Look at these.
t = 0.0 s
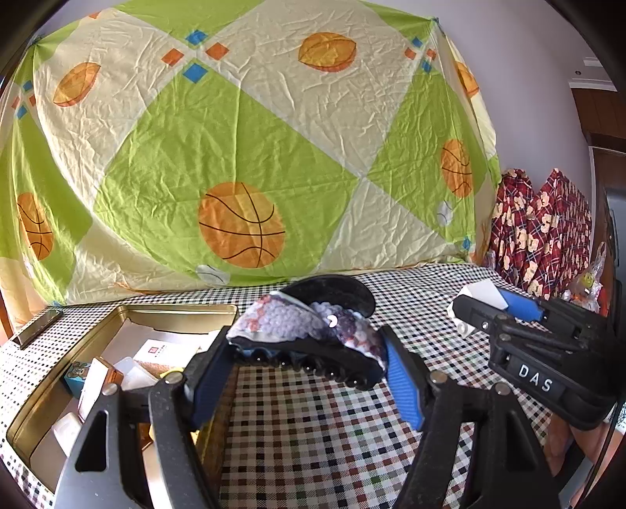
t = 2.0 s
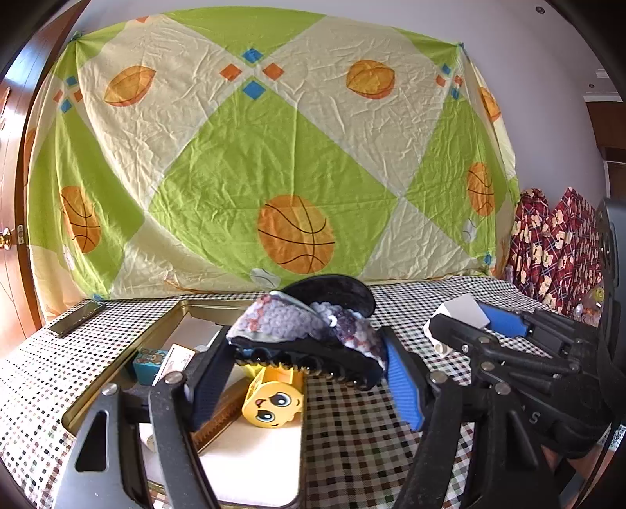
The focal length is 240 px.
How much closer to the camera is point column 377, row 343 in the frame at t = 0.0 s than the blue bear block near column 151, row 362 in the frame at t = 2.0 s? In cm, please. 10.6 centimeters
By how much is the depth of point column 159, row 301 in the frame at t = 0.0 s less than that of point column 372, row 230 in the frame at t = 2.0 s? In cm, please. 9.6 centimeters
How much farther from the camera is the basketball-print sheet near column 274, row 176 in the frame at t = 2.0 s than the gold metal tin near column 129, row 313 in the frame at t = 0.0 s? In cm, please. 15.2 centimeters
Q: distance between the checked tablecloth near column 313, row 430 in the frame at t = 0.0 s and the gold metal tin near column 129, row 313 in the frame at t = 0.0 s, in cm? 30.0 centimeters
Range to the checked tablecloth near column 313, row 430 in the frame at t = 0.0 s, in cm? 16.9 centimeters
